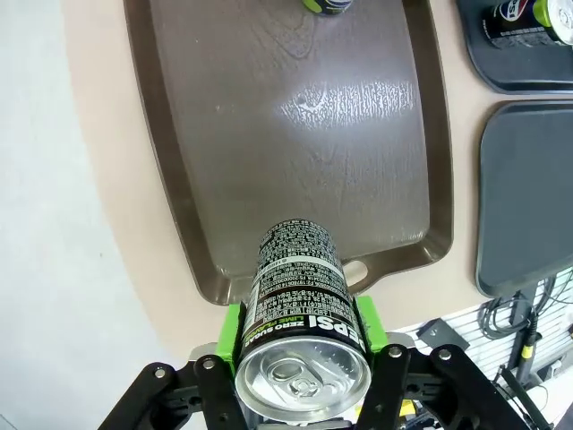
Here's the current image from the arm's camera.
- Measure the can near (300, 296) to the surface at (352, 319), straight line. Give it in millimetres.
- 22 millimetres
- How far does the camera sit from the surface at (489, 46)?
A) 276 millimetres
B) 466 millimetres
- A) 276 millimetres
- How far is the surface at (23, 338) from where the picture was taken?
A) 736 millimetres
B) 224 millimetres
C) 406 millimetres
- C) 406 millimetres
